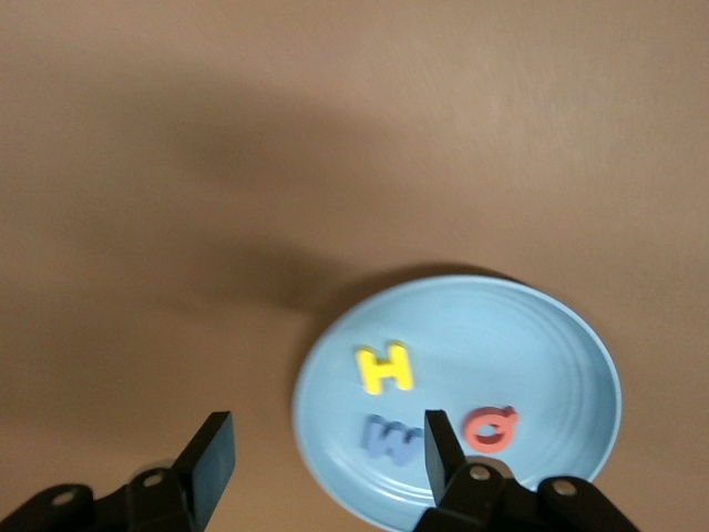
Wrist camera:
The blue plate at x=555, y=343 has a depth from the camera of 10.2 in.
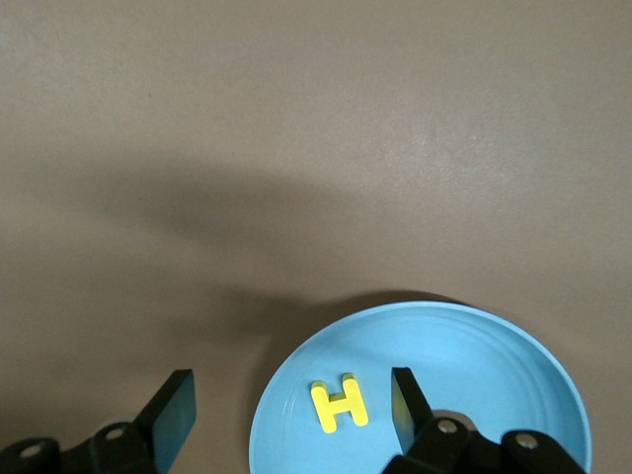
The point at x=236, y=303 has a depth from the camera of 9.1 in.
